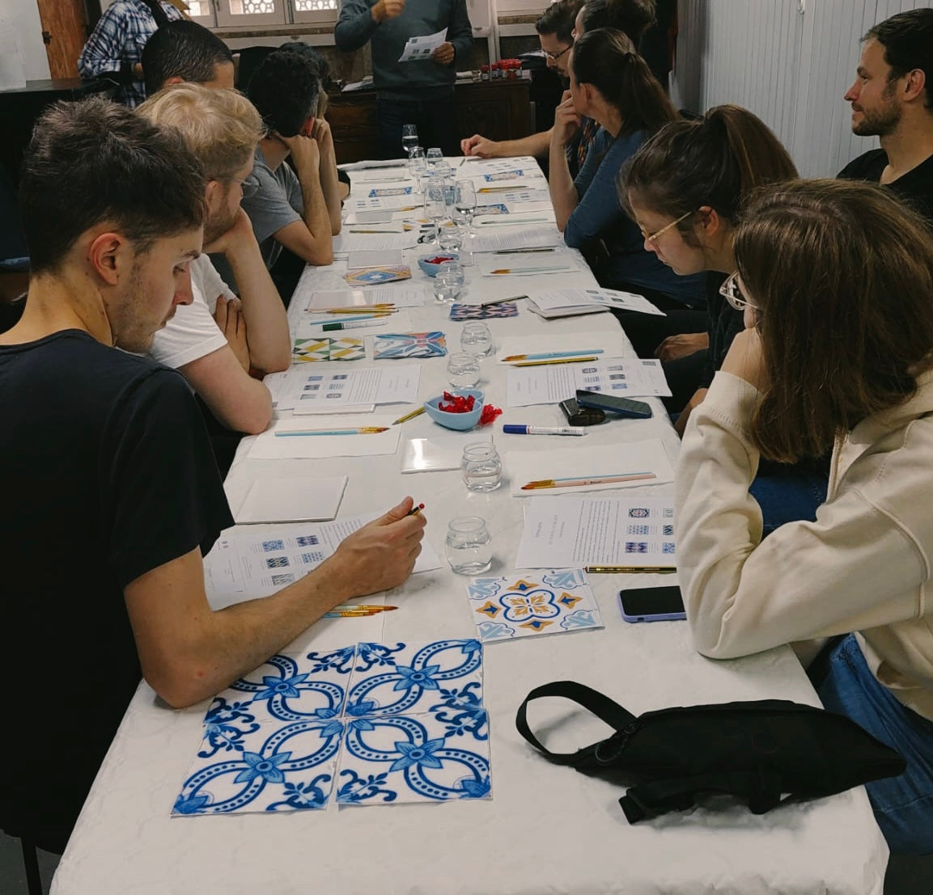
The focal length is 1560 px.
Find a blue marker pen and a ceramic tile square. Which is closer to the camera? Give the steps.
Blue marker pen: at (542, 430), depth ≈ 232.8 cm
Ceramic tile square: at (263, 770), depth ≈ 167.4 cm
Compare the depths: 167.4 < 232.8
Closer: ceramic tile square
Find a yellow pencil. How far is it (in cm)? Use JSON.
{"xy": [555, 361], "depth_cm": 261.6}
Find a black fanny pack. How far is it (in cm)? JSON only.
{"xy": [719, 750], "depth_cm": 160.5}
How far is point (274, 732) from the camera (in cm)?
171.9
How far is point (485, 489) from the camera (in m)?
2.159
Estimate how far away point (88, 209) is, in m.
1.750
